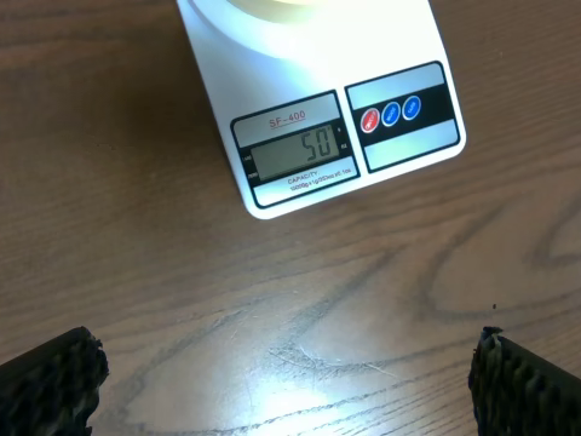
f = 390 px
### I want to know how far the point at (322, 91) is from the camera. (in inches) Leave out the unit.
9.3

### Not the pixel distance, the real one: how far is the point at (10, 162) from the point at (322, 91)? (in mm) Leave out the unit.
190

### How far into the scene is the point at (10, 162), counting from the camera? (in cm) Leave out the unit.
23.1

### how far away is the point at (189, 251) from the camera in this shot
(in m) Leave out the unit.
0.244

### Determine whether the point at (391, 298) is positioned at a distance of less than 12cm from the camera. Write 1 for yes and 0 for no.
0

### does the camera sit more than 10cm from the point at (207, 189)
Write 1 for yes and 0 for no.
1

